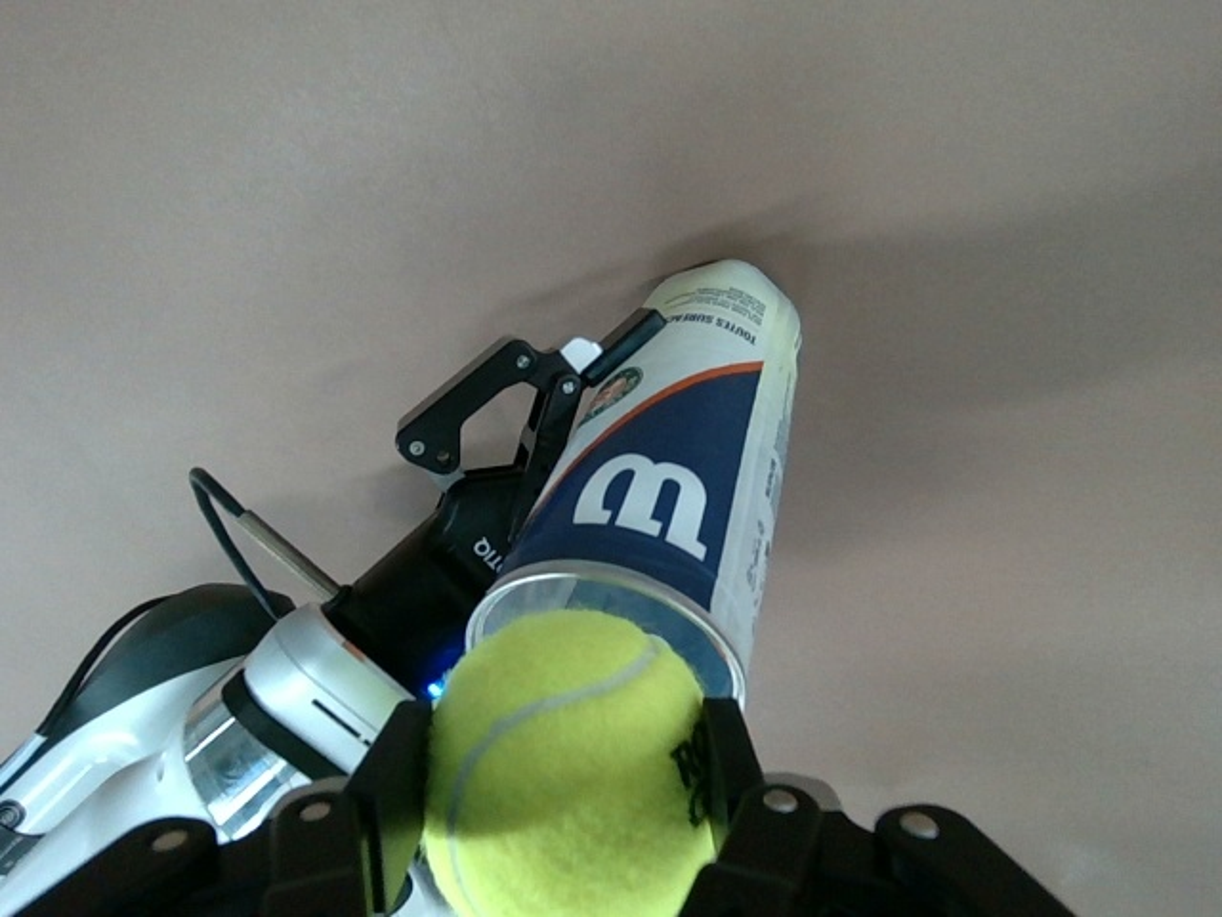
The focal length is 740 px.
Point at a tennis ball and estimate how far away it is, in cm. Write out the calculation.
Pixel: (562, 810)
Opposite edges: (430, 763), (676, 763)
Size in pixels = 676 - 430 = 246 px
Real size ≈ 4.7 cm
Depth = focal length × real size / size in pixels = 740 × 4.7 / 246 = 14.1 cm
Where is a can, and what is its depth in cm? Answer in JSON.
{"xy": [652, 524], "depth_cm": 18.8}
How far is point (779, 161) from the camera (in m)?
0.302
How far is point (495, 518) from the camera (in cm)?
27.3
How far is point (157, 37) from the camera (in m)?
0.344
